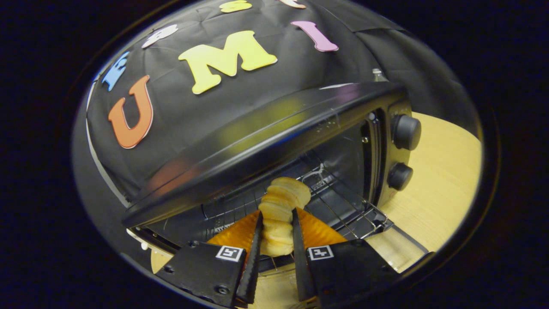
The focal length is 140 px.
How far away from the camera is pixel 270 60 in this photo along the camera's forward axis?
1.281 ft

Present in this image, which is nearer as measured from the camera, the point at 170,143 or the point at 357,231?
the point at 357,231

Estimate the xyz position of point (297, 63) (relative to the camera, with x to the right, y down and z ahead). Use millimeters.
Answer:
(76, -425, 413)

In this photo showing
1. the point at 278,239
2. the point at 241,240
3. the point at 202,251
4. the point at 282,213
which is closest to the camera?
the point at 202,251

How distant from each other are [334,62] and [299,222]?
70.3 centimetres

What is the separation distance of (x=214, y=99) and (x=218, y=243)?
1.496ft

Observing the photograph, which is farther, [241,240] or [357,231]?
[357,231]

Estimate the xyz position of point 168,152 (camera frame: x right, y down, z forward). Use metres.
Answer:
(-0.378, -0.030, 0.378)

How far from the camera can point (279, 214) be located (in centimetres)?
12.9

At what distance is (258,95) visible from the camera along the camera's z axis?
41.6cm

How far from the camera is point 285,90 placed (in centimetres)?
43.2

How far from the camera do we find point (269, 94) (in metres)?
0.424

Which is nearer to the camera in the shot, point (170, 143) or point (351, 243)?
point (351, 243)

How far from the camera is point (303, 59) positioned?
1.341 ft

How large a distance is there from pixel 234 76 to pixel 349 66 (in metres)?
0.548

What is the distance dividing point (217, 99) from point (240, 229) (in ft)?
1.442

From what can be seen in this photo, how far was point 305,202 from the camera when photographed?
0.163 m

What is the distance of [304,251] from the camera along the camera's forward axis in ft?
0.225

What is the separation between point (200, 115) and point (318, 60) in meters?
0.523

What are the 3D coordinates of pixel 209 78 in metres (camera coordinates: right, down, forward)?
(-0.236, -0.321, 0.358)

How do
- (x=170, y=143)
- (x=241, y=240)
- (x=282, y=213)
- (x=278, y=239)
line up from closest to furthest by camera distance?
1. (x=241, y=240)
2. (x=278, y=239)
3. (x=282, y=213)
4. (x=170, y=143)

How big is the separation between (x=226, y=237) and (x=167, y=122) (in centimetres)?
48.1

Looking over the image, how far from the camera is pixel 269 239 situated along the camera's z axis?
108 millimetres
